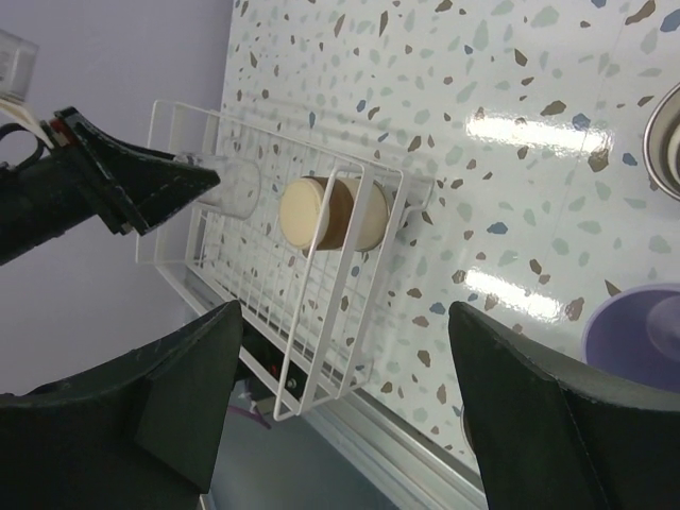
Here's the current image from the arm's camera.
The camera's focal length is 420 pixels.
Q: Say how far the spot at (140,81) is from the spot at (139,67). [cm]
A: 2.0 cm
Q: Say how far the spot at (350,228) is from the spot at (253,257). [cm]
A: 34.3 cm
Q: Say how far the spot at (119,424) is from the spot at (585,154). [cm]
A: 35.9 cm
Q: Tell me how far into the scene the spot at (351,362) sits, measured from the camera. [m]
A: 0.451 m
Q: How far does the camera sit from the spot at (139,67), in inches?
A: 25.7 in
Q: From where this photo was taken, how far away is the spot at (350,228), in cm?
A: 36.2 cm
